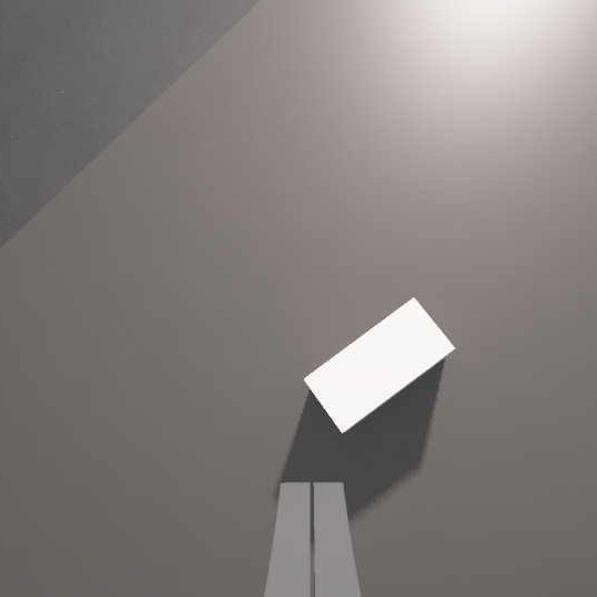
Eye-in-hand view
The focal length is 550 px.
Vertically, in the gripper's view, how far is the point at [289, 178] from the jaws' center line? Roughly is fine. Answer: 3 in up.
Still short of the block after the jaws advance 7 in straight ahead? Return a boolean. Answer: True
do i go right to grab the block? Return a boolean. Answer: True
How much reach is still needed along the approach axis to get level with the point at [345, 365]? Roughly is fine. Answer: 10 in.
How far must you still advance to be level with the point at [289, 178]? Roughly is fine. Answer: 15 in.
